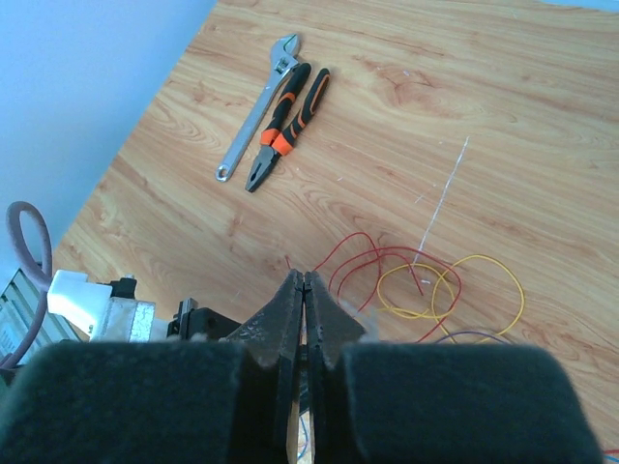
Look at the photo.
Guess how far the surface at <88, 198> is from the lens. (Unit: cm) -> It's about 68.0 cm away.
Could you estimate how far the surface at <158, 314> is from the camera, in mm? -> 533 mm from the camera.
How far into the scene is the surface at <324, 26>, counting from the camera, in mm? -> Estimated at 564 mm.
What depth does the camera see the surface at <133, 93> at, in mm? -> 695 mm or so.
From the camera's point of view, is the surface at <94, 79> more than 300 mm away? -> Yep
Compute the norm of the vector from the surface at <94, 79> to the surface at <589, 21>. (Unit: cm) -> Just about 71.2 cm.
